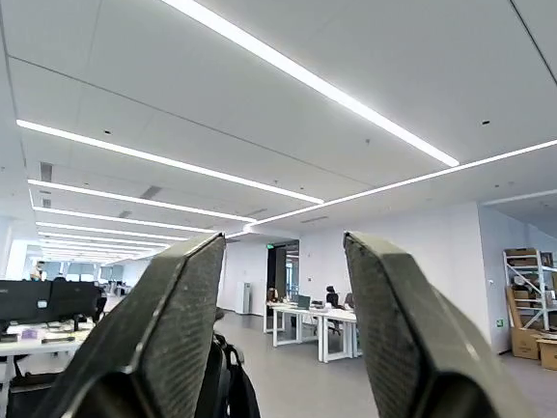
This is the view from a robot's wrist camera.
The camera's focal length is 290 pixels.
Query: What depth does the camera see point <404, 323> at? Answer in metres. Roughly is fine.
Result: ~0.06m
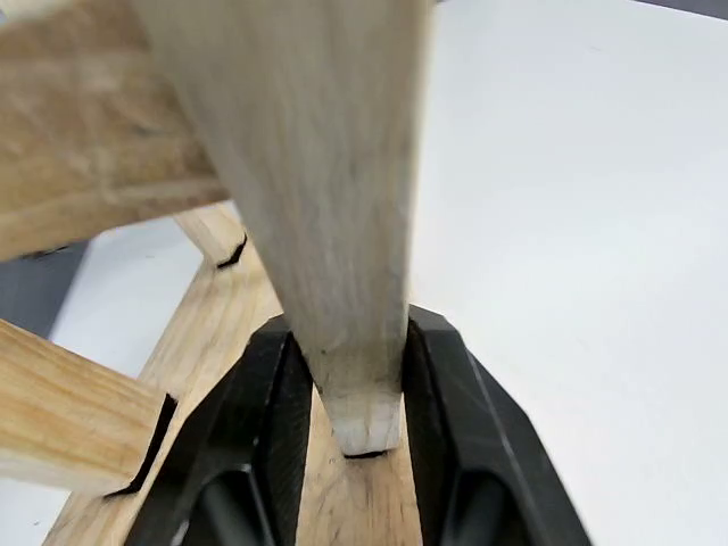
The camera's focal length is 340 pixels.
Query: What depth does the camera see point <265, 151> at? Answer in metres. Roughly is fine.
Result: ~0.04m
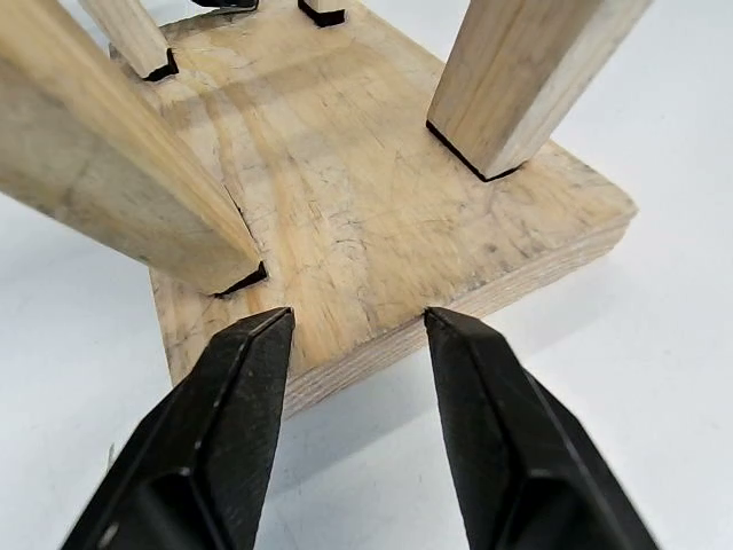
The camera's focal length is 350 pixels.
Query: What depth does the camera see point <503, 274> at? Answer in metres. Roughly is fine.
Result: ~0.10m
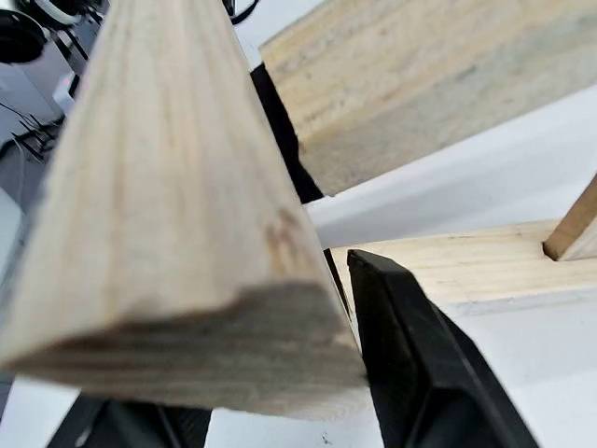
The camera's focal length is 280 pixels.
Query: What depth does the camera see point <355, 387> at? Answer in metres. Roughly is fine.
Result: ~0.08m
